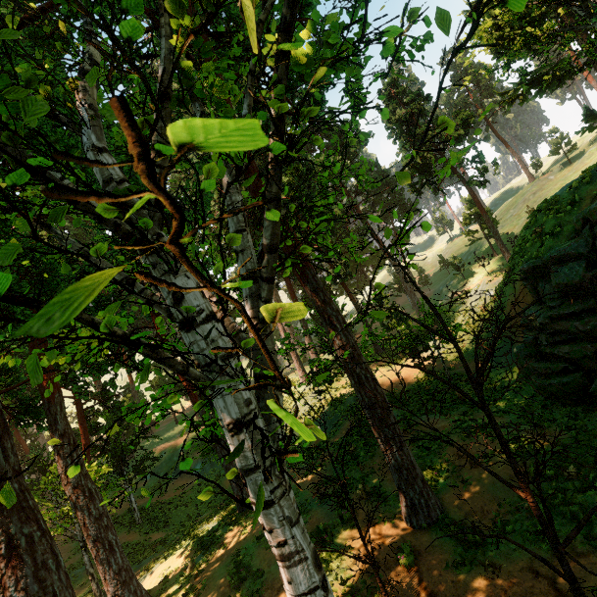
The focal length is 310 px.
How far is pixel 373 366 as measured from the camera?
29.7 metres

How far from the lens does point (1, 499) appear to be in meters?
3.10

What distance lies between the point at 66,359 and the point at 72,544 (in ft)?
101

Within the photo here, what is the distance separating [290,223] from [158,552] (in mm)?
21731

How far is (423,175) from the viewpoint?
3252 cm

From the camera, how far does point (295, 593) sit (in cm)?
380

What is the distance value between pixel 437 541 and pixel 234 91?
44.5 ft

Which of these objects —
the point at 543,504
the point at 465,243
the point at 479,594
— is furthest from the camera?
the point at 465,243

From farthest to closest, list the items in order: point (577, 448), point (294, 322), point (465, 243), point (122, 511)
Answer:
1. point (294, 322)
2. point (465, 243)
3. point (122, 511)
4. point (577, 448)

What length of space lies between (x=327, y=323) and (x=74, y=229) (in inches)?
1873

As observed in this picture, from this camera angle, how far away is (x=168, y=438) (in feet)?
145

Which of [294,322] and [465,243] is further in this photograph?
[294,322]

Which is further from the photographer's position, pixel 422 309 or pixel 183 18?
pixel 422 309

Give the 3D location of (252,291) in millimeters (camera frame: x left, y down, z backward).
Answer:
(717, -112, -4828)

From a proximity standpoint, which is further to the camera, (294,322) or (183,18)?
(294,322)

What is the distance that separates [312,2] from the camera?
1296 centimetres

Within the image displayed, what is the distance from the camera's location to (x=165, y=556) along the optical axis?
16236 mm

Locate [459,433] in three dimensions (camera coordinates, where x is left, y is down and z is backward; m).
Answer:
(-6.83, 5.74, -13.51)

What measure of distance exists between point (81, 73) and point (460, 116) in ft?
109

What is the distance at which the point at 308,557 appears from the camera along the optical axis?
390 centimetres

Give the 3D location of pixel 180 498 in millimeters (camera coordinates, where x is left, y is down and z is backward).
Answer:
(10112, 17087, -27032)

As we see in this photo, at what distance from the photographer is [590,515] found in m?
4.74

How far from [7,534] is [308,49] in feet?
32.5
